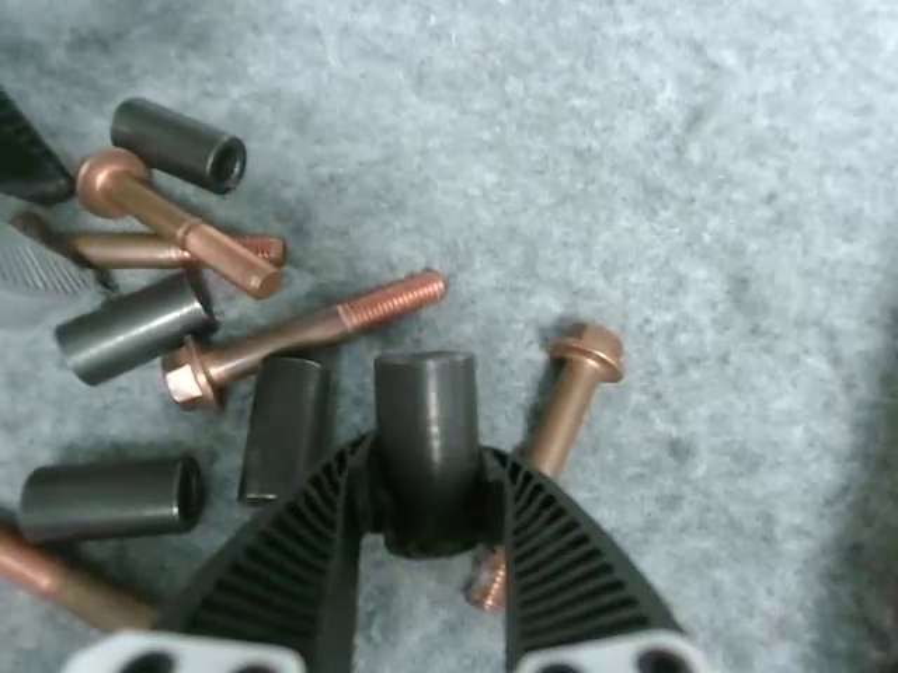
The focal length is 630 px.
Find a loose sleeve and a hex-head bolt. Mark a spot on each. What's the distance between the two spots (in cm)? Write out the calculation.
Loose sleeve: at (284, 428), depth ~ 14.6 cm
Hex-head bolt: at (302, 330), depth ~ 16.1 cm
Offset in the image plane ~ 2.3 cm
Depth offset = 16.1 - 14.6 = 1.5 cm
Total distance = sqrt(offset in the image plane**2 + depth offset**2) = sqrt(2.3**2 + 1.5**2) = 2.7 cm
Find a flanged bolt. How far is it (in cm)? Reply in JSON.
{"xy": [564, 404], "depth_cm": 15.6}
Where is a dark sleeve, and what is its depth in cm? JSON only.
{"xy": [424, 412], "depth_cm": 11.7}
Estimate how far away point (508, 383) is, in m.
0.166
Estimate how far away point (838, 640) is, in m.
0.144
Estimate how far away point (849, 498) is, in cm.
15.8
